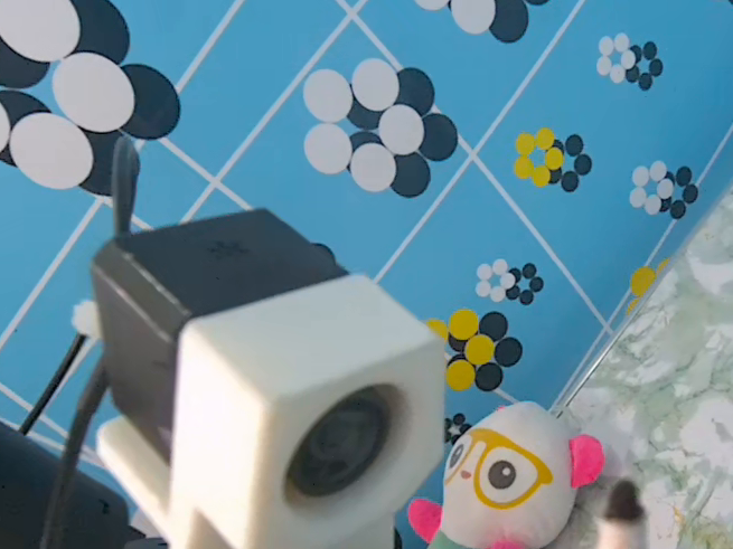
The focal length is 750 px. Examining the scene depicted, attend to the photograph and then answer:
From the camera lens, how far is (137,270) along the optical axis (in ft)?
0.379

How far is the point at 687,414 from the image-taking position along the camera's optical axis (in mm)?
487

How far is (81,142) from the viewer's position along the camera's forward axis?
58.7 centimetres

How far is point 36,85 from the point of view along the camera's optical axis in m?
0.573

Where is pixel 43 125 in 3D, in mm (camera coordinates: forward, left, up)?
(580, 196, 83)

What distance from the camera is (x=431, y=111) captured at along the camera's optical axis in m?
0.617

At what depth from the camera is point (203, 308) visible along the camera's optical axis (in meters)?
0.110

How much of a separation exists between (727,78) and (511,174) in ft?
0.714

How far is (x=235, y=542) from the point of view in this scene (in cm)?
11.0

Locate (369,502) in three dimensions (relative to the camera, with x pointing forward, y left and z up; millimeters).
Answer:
(120, -1, -34)

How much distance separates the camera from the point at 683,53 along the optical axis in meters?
0.636

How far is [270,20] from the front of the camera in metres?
0.584

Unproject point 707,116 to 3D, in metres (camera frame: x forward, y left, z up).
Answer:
(0.653, -0.310, 0.136)

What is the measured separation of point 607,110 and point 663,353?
0.682ft

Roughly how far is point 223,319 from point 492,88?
0.546m
